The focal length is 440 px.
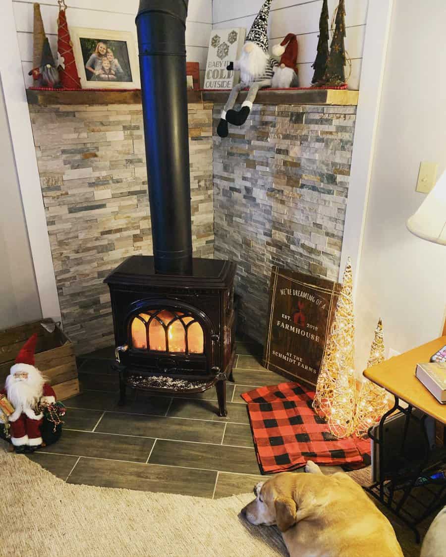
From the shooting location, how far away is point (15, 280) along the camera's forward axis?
2.40 meters

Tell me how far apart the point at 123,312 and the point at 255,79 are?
4.44 ft

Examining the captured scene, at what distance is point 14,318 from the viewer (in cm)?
246

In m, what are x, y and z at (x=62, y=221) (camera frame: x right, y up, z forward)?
(-0.89, 0.32, 2.43)

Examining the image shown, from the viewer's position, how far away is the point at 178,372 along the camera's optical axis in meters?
2.13

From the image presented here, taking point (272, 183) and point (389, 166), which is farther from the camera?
point (272, 183)

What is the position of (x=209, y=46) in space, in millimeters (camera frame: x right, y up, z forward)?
(-80, 1356, 2543)

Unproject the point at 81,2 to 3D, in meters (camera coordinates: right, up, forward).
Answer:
(-0.71, 1.39, 2.19)

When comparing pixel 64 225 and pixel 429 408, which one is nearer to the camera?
pixel 429 408

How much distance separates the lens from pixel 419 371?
145cm

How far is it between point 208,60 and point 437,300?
72.2 inches

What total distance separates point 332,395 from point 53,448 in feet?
4.41

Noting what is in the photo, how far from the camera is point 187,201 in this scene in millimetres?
2039

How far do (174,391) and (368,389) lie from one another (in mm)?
908

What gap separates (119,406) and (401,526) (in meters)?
1.40

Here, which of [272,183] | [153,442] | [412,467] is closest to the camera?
[412,467]

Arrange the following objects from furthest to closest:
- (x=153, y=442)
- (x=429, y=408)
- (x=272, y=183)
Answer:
1. (x=272, y=183)
2. (x=153, y=442)
3. (x=429, y=408)

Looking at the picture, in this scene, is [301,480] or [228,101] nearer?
[301,480]

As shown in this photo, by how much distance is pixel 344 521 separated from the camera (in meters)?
1.34

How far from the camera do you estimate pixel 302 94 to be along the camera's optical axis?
1.94 m

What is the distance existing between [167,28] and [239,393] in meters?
1.78

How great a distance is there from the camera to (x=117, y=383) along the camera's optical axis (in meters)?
2.47

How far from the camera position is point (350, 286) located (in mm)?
2016
